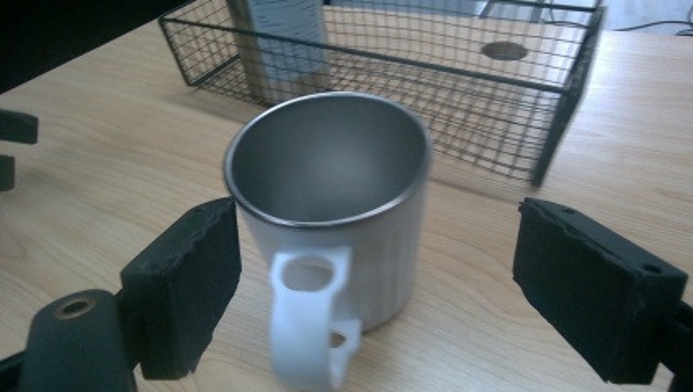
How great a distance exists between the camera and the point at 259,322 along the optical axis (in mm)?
206

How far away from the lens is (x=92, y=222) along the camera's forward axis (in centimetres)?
27.4

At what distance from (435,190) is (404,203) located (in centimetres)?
14.7

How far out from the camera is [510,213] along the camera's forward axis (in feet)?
0.803

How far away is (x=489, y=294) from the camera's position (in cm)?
20.6

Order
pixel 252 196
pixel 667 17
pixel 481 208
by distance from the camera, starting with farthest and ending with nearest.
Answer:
pixel 667 17
pixel 481 208
pixel 252 196

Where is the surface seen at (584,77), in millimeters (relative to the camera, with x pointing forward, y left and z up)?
(202, -137, 68)

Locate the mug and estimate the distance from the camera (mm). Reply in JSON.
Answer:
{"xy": [335, 188], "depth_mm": 206}

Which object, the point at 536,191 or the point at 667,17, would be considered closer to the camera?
the point at 536,191

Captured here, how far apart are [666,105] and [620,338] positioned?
353mm

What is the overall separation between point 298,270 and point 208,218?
0.060 m

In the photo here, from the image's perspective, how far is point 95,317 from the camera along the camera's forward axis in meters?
0.055

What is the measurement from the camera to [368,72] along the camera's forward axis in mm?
392

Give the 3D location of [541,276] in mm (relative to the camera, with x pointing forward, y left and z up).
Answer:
(81, -45, -19)

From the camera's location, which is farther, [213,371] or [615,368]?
[213,371]

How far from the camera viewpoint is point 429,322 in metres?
0.198

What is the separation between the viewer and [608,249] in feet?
0.213

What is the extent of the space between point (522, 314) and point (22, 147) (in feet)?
1.546
